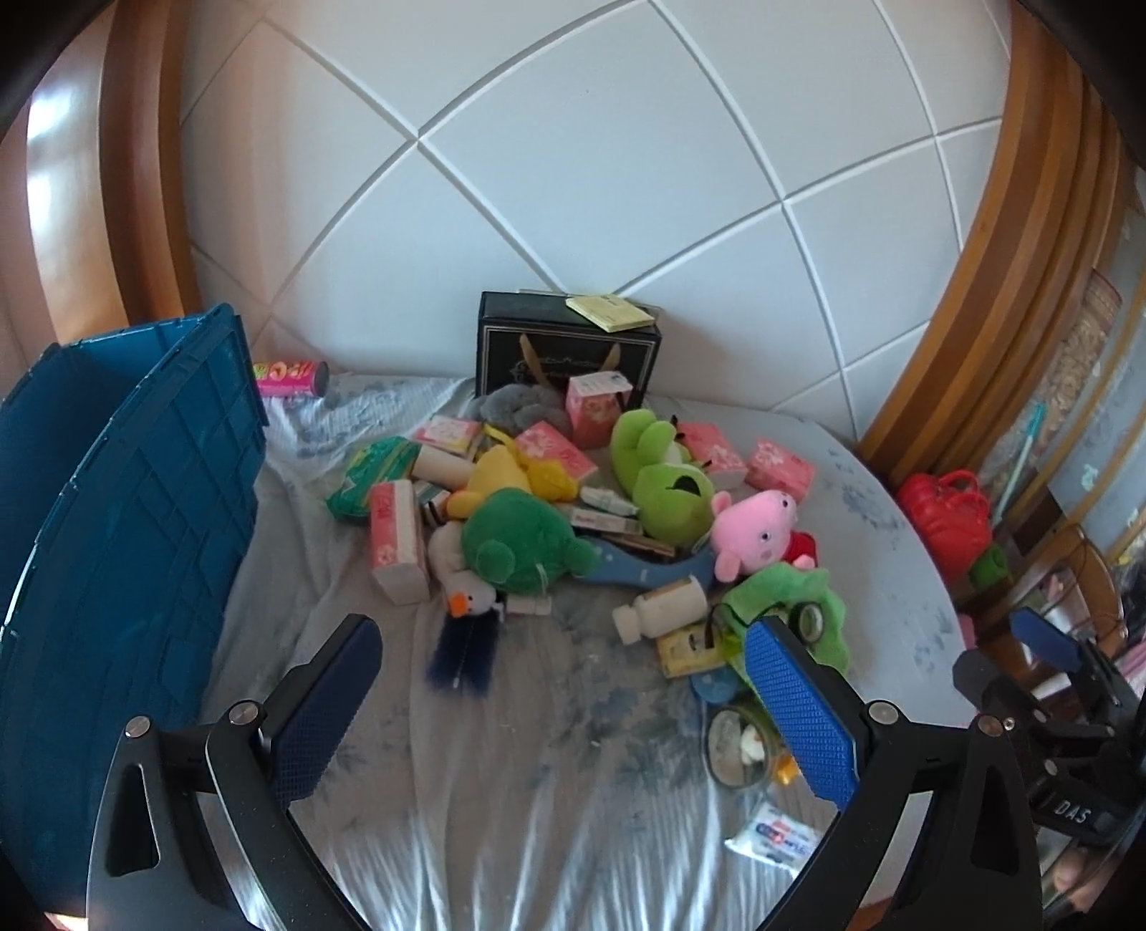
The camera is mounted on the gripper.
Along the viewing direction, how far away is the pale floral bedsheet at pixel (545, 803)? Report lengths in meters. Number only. 0.354
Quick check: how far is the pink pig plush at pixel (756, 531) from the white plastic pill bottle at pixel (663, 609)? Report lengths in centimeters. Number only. 13.6
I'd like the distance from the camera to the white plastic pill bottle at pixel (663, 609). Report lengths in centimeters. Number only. 46.2
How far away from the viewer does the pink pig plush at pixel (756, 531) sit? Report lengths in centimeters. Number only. 46.0
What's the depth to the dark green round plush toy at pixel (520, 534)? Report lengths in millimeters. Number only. 436
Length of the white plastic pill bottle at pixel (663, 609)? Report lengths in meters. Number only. 0.105
